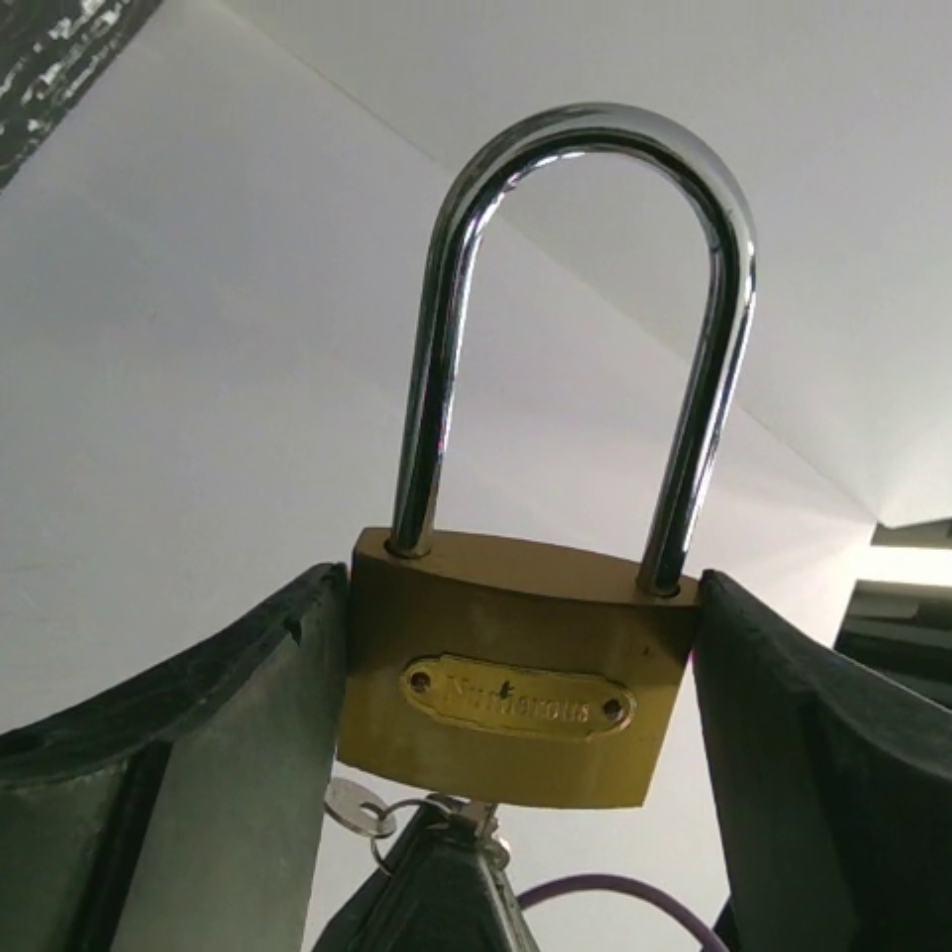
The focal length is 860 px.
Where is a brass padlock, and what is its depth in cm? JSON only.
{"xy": [520, 639], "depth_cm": 13.0}
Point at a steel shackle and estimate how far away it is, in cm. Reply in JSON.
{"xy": [597, 127], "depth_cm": 11.2}
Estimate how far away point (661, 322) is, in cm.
92.6
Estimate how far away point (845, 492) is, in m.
1.051
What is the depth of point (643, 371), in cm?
95.0
